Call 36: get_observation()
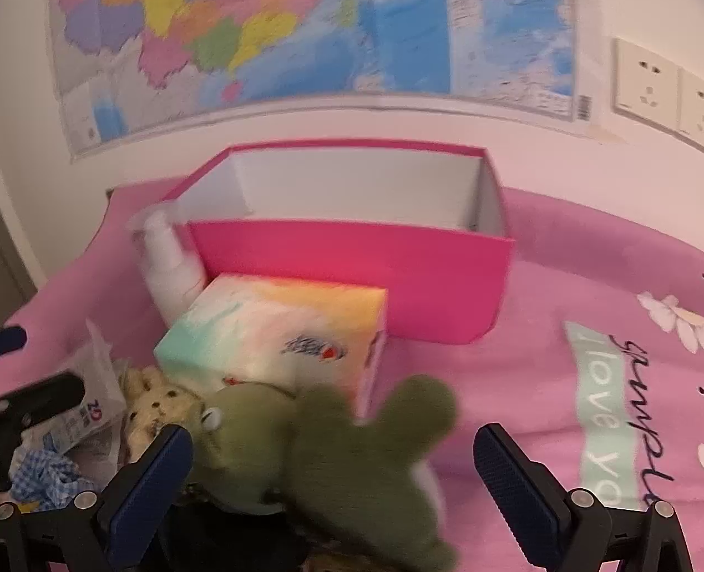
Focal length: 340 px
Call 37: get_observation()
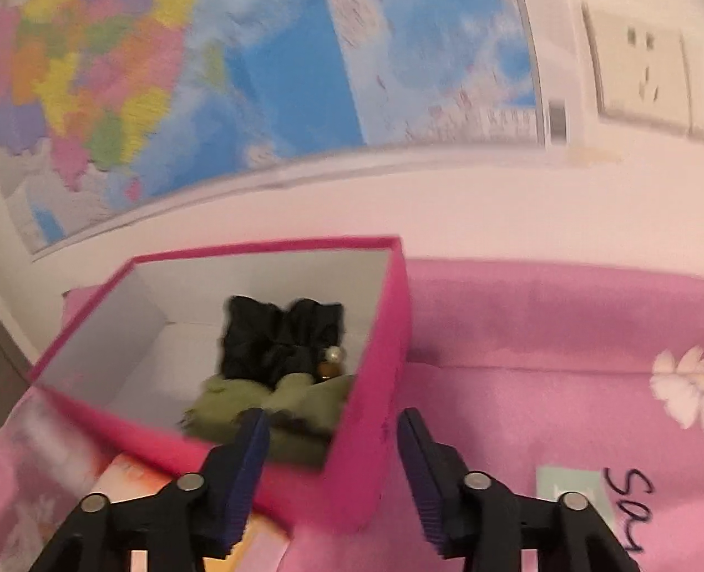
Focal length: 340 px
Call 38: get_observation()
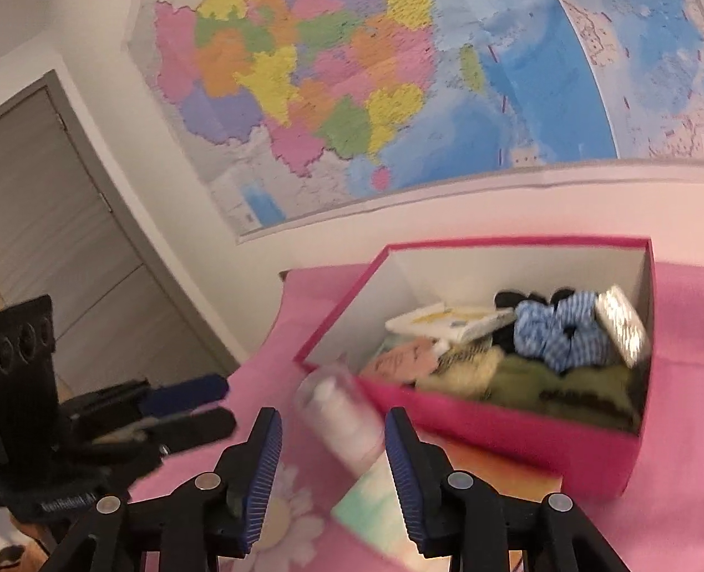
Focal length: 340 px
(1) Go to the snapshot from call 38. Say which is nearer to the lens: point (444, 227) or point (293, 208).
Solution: point (444, 227)
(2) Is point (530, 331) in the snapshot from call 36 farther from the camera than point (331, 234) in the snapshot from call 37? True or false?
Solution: false
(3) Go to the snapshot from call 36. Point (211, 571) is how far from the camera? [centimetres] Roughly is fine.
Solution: roughly 9 centimetres
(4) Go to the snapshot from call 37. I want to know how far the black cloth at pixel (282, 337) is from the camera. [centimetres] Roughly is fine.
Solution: roughly 26 centimetres
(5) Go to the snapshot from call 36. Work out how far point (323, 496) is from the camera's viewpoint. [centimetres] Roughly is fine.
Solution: roughly 10 centimetres
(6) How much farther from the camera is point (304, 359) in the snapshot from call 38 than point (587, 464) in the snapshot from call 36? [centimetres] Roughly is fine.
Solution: 16 centimetres
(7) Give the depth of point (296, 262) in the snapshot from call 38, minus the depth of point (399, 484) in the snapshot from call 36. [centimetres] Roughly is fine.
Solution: 58 centimetres
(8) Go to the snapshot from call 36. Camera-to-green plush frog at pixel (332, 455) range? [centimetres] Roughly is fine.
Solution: roughly 11 centimetres
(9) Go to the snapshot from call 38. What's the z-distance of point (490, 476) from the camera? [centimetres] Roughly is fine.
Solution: roughly 17 centimetres
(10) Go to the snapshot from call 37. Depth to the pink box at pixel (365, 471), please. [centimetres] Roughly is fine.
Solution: roughly 15 centimetres
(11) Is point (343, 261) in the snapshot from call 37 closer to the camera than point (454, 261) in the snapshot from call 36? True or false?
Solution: false
